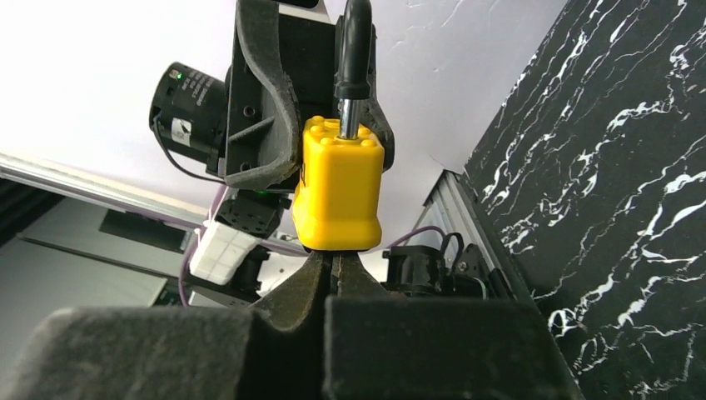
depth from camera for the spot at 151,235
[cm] It's roughly 88.7 centimetres from the lens.
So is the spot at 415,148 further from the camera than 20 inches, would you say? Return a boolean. true
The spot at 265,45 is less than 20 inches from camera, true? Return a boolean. true
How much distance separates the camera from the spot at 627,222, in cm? Somewhere near 34.0 centimetres.
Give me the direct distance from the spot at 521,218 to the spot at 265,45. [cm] About 42.5 centimetres apart.
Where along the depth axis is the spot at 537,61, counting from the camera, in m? Estimated at 0.566 metres.
